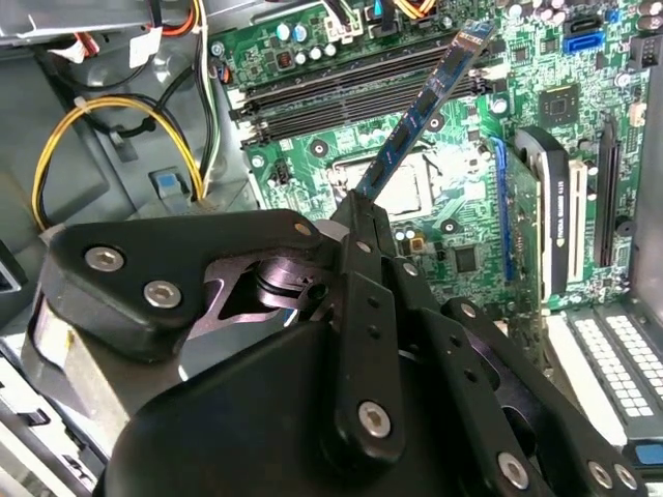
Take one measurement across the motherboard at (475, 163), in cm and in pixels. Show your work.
Physical span ≈ 25.1 cm
Edges: (247, 163), (640, 163)
Apparent span = 640 − 247 = 393 px
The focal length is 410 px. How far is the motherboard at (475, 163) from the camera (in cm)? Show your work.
Depth = focal length × physical span / apparent span = 410 × 25.1 / 393 = 26.2 cm
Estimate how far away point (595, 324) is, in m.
0.295
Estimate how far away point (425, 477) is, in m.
0.066
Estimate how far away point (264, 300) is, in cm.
11.1
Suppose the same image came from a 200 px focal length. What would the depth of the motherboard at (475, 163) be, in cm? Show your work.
Depth = focal length × physical span / apparent span = 200 × 25.1 / 393 = 12.8 cm
